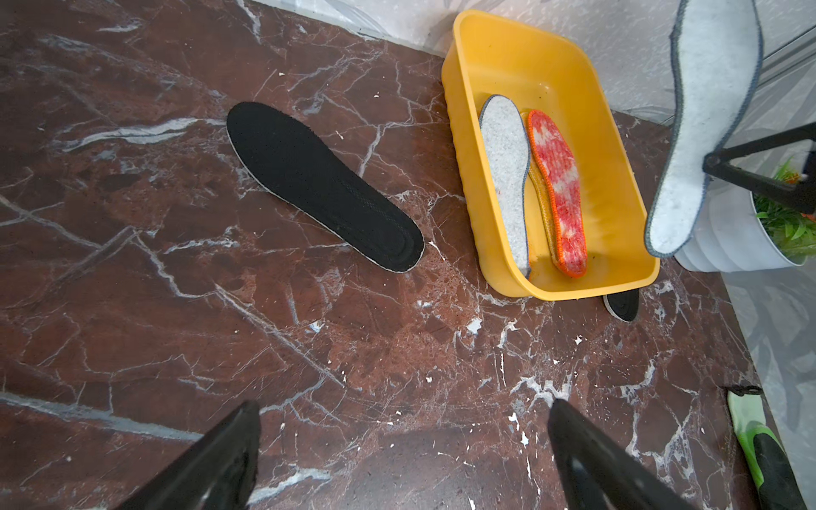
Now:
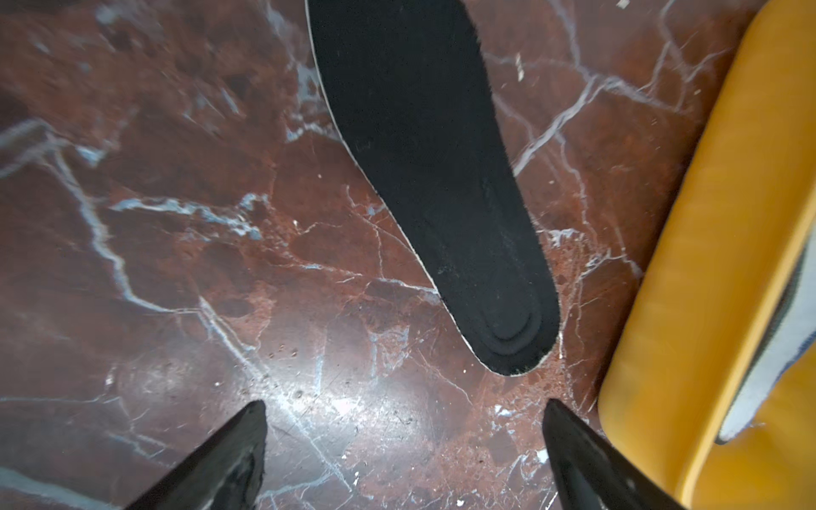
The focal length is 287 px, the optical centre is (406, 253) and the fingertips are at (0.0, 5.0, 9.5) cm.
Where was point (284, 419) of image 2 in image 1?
[282, 344]
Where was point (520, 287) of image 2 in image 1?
[389, 224]
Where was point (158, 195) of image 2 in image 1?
[185, 241]
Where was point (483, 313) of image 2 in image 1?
[376, 243]
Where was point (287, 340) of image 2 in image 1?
[268, 295]
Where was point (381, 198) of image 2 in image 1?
[295, 206]
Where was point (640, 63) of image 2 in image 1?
[400, 112]
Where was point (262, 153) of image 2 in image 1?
[229, 207]
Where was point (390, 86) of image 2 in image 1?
[280, 160]
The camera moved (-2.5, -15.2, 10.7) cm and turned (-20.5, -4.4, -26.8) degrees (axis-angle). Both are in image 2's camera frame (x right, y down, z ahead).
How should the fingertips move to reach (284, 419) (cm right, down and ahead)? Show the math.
In image 1: (282, 344)
Lens distortion: small
Without the rotation = (282, 344) rotated by (20.5, 4.4, 26.8) degrees = (305, 184)
Parallax in y = 184 - 419 = -235 px
Pixels from centre = 184 - 253 = -69 px
Depth = (focal length · move down - pixels from centre · move ahead) / parallax = (287 · (-15.2) - (-69) · 10.7) / (-235) = (-4362.4 - (-738.3)) / (-235) = -3624.1 / (-235) = 15.4 cm
Right of the camera ≈ -6.5 cm
Down from the camera ≈ 8.4 cm
Offset = (right, down, depth) - fingertips = (-6.5, 8.4, 15.4) - (0.0, 5.0, 9.5) = (-6.5, 3.4, 5.9) cm
Between the fingers? no
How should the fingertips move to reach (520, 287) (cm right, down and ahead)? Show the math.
In image 1: (389, 224)
Lens distortion: small
Without the rotation = (389, 224) rotated by (20.5, 4.4, 26.8) degrees = (452, 115)
Parallax in y = 115 - 287 = -172 px
Pixels from centre = 115 - 253 = -138 px
Depth = (focal length · move down - pixels from centre · move ahead) / parallax = (287 · (-15.2) - (-138) · 10.7) / (-172) = (-4362.4 - (-1476.6)) / (-172) = -2885.8 / (-172) = 16.8 cm
Right of the camera = (x - centre x) · depth / focal length = (520 - 406) · 16.8 / 287 = 6.7 cm
Down from the camera = (y - centre y) · depth / focal length = (287 - 253) · 16.8 / 287 = 2.0 cm
Offset = (right, down, depth) - fingertips = (6.7, 2.0, 16.8) - (0.0, 5.0, 9.5) = (6.7, -3.0, 7.3) cm
Between the fingers? no
